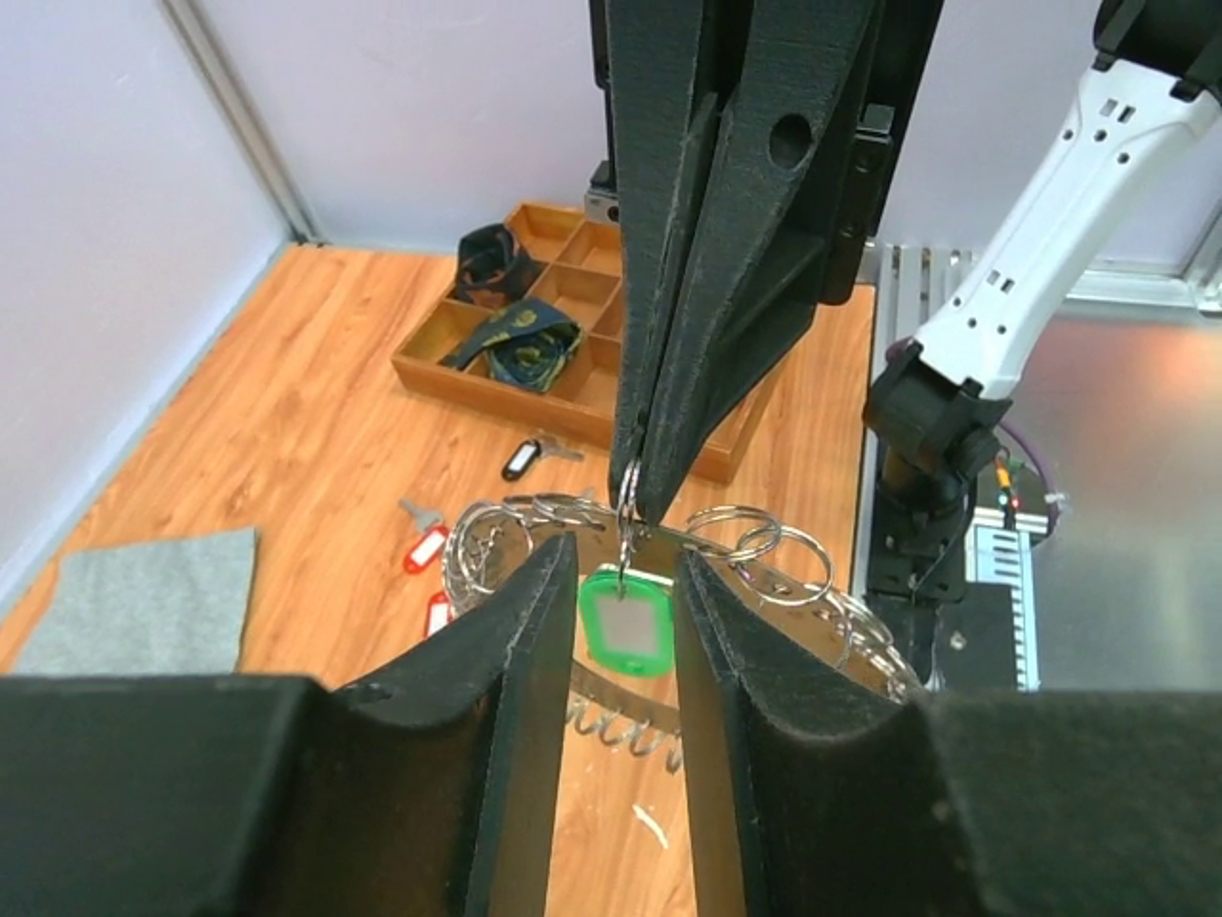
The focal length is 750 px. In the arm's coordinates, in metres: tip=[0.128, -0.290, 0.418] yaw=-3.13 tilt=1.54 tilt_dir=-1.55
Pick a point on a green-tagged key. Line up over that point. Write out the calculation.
Green-tagged key: pixel (617, 621)
Where the gripper would land: (640, 636)
Offset right in the picture ≈ -0.006 m
Offset up in the picture ≈ 0.005 m
Picture right, in the arm's axes = (cos(yaw), sin(yaw)) = (cos(-3.13), sin(-3.13)) = (-1.000, -0.012)
Picture up, in the arm's axes = (-sin(yaw), cos(yaw)) = (0.012, -1.000)
Move = offset right · picture right + offset up · picture up = -0.006 · (-1.000, -0.012) + 0.005 · (0.012, -1.000) = (0.006, -0.005) m
Goal = tip + move = (0.128, -0.290) + (0.006, -0.005) = (0.134, -0.295) m
Length of the move = √(0.006² + (-0.005)²) = 0.008 m
Lined up before moving (within 0.02 m)? 0.008 < 0.02, so yes
